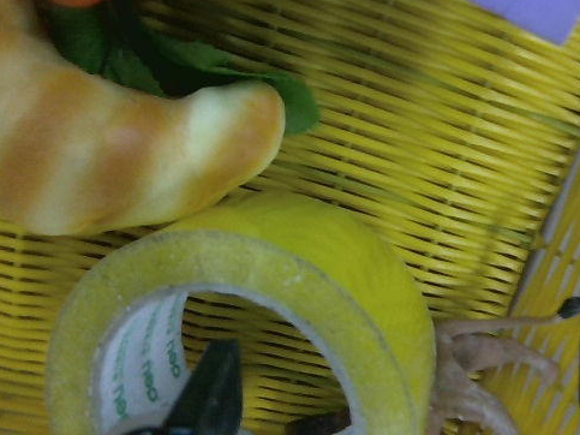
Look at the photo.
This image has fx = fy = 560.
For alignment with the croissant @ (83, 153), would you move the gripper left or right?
Left
